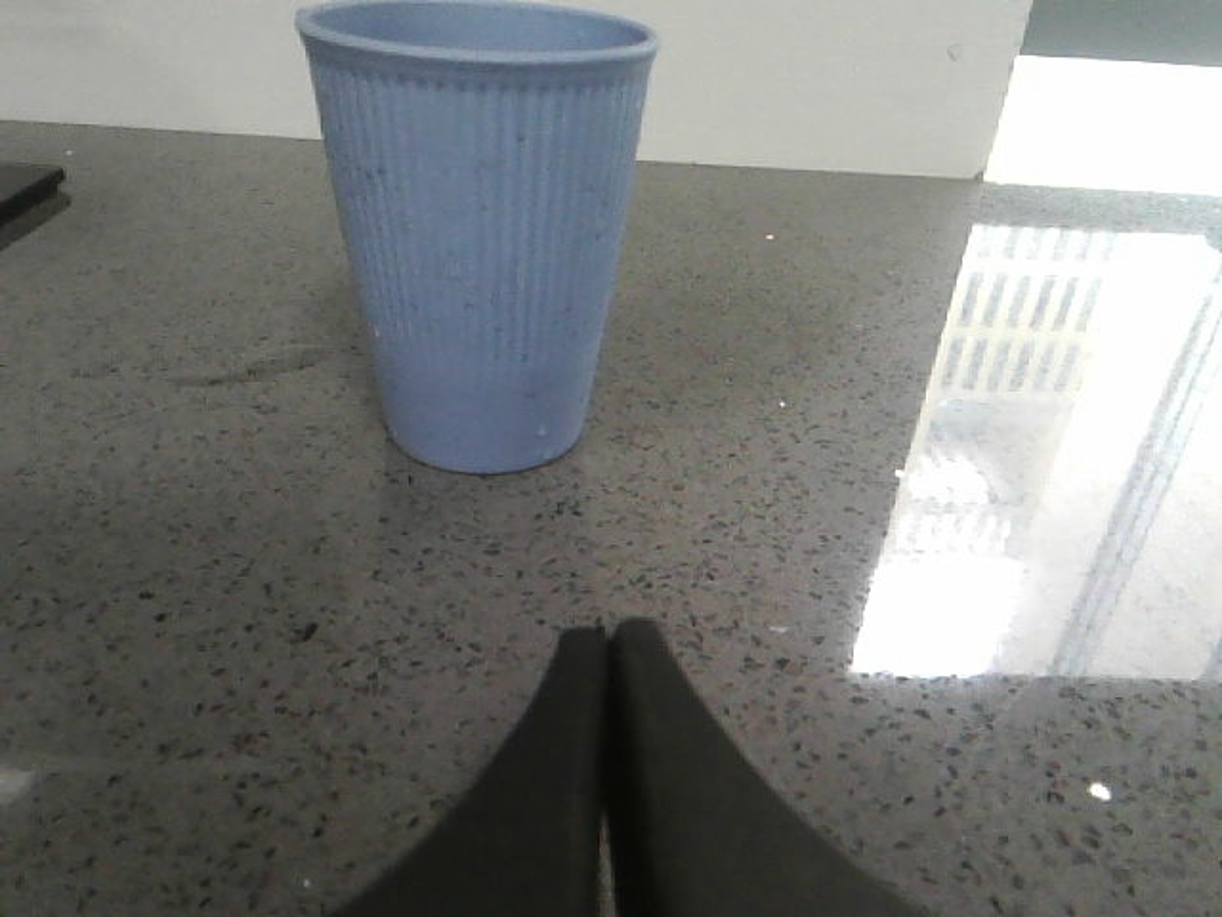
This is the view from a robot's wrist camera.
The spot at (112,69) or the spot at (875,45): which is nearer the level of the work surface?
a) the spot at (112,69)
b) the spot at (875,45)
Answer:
a)
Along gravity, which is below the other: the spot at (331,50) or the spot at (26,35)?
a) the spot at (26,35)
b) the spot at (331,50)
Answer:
a)
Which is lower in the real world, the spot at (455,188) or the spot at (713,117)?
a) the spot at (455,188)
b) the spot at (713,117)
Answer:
b)
